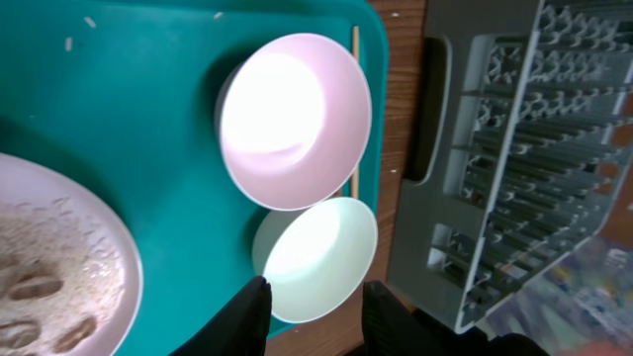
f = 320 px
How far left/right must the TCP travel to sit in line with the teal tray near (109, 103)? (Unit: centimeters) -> Probably 12.3 cm to the left.
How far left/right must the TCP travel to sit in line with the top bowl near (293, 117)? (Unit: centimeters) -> Probably 1.9 cm to the left.
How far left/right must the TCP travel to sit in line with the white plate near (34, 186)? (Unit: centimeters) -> Probably 15.6 cm to the left.
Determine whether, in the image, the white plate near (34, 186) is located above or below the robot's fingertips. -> In the image, the white plate near (34, 186) is above the robot's fingertips.
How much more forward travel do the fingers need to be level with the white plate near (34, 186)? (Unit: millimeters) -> The white plate near (34, 186) is 85 mm ahead.
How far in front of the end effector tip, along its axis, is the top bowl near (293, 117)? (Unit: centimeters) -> 18.4 cm from the fingertips.
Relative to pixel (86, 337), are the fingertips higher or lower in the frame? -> In the frame, the fingertips appear higher than pixel (86, 337).
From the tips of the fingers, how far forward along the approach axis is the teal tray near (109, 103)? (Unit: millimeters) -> Estimated 119 mm.
